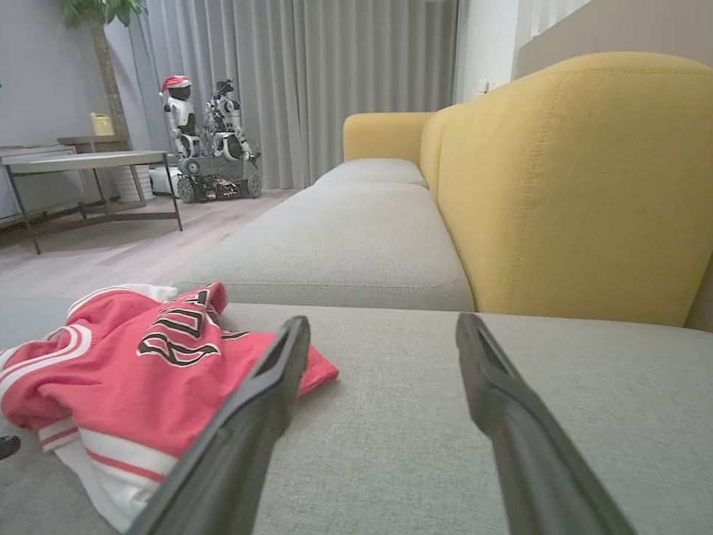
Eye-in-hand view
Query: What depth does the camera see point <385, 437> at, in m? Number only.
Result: 0.242
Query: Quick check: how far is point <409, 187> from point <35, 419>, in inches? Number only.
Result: 54.7
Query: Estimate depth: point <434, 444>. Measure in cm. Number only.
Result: 23.4
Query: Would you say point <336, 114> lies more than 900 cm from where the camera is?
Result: no
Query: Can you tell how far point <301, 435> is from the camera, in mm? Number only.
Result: 246
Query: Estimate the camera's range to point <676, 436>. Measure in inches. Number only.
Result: 9.1
